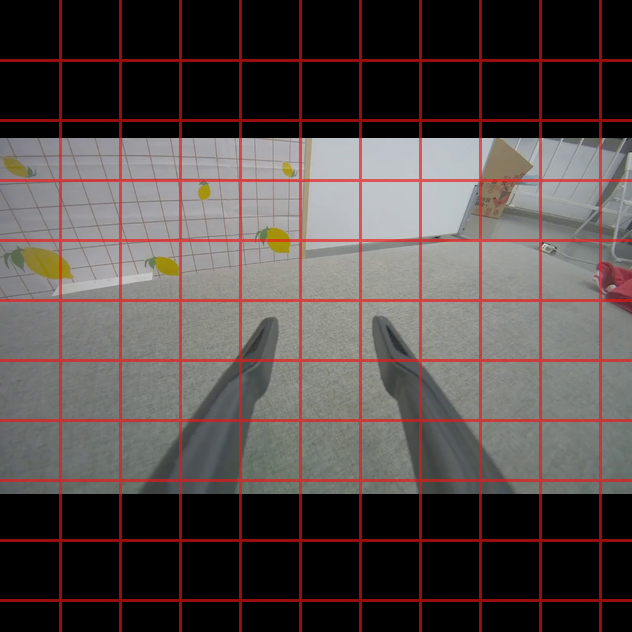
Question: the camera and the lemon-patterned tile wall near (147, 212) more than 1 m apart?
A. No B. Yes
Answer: A

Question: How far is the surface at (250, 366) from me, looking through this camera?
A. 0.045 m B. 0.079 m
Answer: B

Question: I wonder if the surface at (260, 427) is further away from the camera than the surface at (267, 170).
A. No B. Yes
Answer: A

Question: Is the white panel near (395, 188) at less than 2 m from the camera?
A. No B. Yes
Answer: B

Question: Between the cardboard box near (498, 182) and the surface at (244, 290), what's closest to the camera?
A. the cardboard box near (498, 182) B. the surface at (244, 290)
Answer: B

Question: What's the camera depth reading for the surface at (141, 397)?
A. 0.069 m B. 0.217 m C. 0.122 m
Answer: C

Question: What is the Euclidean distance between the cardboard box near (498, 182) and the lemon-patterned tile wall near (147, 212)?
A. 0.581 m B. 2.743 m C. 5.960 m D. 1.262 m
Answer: B

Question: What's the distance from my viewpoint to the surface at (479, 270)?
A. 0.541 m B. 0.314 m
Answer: B

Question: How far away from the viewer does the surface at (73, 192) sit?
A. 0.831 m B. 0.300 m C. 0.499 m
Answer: C

